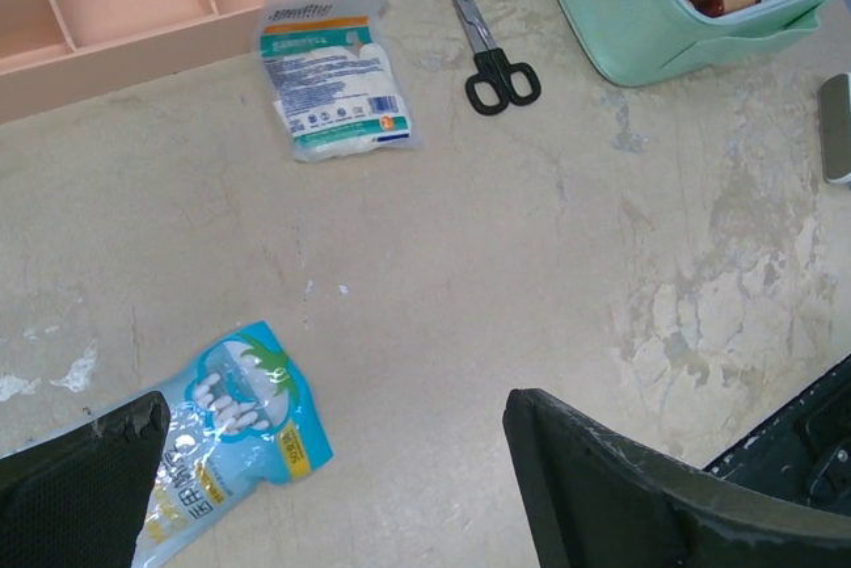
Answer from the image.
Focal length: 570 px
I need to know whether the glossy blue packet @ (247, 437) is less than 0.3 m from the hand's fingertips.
yes
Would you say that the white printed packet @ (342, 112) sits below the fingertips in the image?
no
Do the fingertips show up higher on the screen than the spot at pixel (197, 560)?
yes
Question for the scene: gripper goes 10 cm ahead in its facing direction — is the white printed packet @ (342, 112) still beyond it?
yes
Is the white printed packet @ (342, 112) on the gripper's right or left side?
left
